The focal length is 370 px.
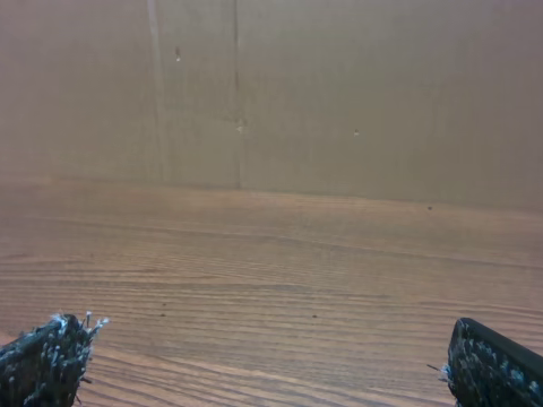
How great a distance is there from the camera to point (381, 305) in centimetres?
38.0

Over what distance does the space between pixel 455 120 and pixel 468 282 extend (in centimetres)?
25.9

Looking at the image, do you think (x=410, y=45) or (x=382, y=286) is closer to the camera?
(x=382, y=286)

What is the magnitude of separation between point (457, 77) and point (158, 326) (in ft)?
1.687

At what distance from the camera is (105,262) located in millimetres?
455

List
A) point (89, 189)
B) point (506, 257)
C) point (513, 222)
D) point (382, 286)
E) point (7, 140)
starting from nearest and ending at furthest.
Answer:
point (382, 286), point (506, 257), point (513, 222), point (89, 189), point (7, 140)

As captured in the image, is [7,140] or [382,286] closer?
[382,286]

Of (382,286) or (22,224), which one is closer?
(382,286)

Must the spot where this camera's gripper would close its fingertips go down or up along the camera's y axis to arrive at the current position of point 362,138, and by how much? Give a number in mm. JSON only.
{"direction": "up", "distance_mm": 138}

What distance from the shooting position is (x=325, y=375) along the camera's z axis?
0.304 m

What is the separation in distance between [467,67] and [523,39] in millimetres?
74

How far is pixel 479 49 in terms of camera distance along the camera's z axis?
50.9 centimetres

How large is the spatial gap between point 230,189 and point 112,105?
25.4cm

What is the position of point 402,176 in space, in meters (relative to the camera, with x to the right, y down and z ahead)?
(0.213, -0.043, 0.597)

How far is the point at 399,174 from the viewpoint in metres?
0.596

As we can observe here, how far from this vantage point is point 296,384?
296mm

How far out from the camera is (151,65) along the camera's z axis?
606 millimetres

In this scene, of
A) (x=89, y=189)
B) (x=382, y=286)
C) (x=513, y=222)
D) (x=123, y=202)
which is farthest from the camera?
(x=89, y=189)

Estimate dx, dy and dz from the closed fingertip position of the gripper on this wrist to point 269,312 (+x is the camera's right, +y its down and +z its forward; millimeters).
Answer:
(-2, 76, 278)

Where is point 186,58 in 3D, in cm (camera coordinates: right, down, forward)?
(-13.8, -23.5, 59.1)

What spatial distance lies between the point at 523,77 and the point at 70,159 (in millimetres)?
774

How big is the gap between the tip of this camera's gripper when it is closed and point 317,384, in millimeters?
233

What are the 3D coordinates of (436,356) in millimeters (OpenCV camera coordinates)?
(144, 134, 320)

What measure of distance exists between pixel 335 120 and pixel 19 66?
567mm

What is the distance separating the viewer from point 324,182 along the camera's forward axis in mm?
626

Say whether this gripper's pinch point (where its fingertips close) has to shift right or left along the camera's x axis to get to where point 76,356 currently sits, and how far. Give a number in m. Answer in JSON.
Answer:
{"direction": "left", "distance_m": 0.048}

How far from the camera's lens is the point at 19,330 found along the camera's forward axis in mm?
351
